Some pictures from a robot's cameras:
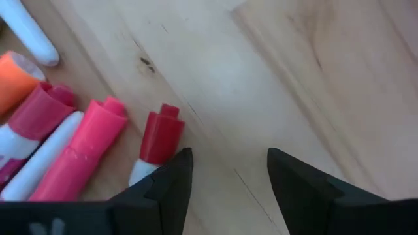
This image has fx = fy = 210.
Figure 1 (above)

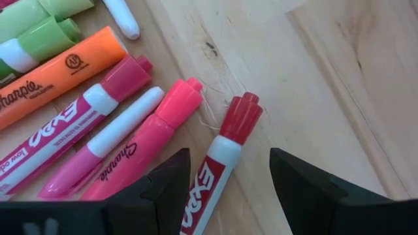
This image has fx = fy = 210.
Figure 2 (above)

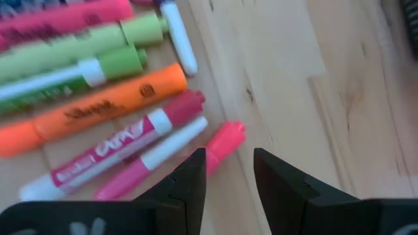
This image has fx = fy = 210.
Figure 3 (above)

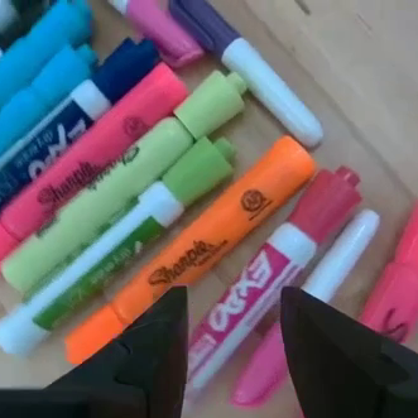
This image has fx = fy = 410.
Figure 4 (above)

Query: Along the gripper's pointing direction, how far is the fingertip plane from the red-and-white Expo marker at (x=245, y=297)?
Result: 3.4 cm
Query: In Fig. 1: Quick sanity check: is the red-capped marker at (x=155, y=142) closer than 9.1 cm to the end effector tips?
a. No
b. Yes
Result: b
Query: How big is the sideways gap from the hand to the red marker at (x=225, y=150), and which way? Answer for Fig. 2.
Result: left: 0.2 cm
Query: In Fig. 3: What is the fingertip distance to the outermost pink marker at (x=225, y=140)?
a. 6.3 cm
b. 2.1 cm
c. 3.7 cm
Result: c
